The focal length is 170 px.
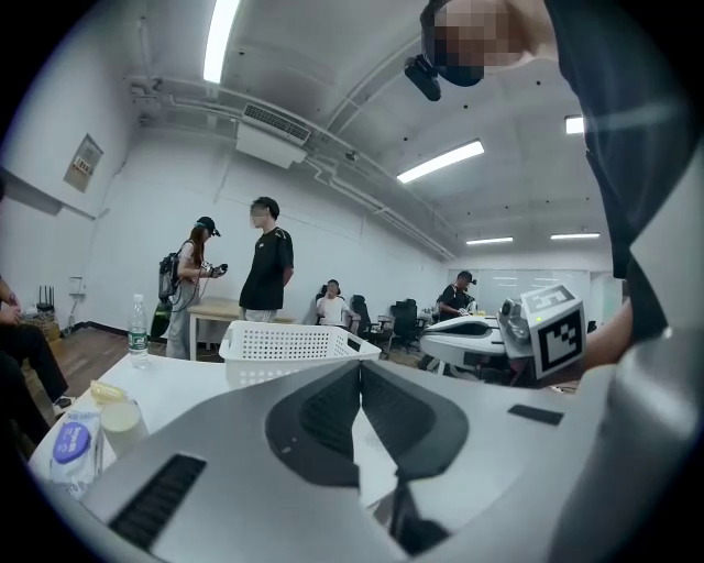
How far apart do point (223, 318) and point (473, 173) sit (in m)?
4.492

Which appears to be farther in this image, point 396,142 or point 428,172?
point 396,142

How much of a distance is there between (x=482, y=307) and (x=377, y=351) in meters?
5.533

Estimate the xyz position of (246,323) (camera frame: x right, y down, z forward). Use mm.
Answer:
(-319, 123, 428)

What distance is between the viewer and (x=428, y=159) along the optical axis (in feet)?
5.729

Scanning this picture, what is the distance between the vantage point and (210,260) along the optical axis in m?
1.824

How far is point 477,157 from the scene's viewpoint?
2.167m

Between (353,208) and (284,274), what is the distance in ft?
8.292

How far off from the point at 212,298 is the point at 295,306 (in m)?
1.212

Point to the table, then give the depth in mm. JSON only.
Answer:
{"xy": [209, 312], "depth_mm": 1153}

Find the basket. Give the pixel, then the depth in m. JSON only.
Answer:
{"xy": [287, 343], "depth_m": 0.496}

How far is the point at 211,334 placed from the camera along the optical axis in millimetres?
1805

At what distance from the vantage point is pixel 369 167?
2808mm

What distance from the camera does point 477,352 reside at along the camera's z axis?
0.149 meters

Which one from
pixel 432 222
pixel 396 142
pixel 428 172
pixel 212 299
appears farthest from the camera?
pixel 432 222

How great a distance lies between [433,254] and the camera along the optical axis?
5.354 meters

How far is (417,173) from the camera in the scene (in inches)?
79.06

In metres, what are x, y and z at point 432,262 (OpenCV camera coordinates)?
(2.560, -0.653, 5.279)

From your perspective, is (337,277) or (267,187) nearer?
(267,187)
